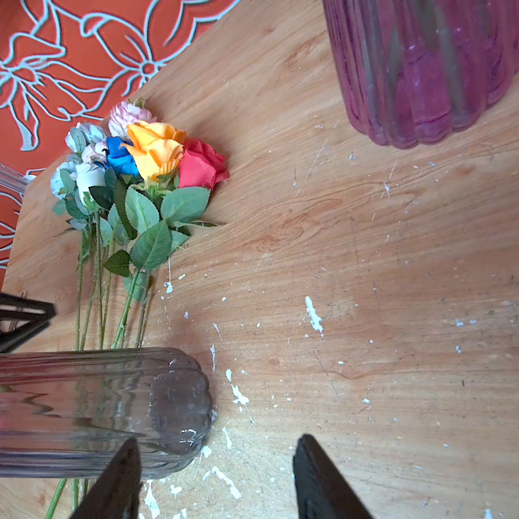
So that the arms' paths don't cross, which object should the left-hand arm in the image handle, the vase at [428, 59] or the small red rose at [203, 168]?
(A) the vase
(B) the small red rose
-> (B) the small red rose
If a robot told to pick up whichever of the vase or the small red rose at [203, 168] is on the right grabbed the wrong one, which did it grab?
(A) the vase
(B) the small red rose
-> (B) the small red rose
In a coordinate system for this image where y increases upward, would the vase get a higher y value than the small red rose at [203, 168]?
(A) yes
(B) no
-> (A) yes
